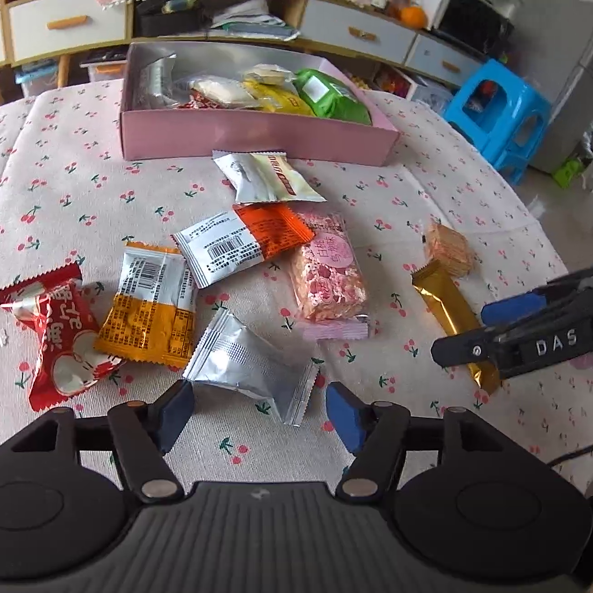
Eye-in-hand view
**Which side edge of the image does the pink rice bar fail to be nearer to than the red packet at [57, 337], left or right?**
left

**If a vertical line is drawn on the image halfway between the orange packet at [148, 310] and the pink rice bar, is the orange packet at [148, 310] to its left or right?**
left

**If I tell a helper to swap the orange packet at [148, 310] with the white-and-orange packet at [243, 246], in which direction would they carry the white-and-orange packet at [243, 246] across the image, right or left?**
left

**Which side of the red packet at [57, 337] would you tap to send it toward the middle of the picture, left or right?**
left

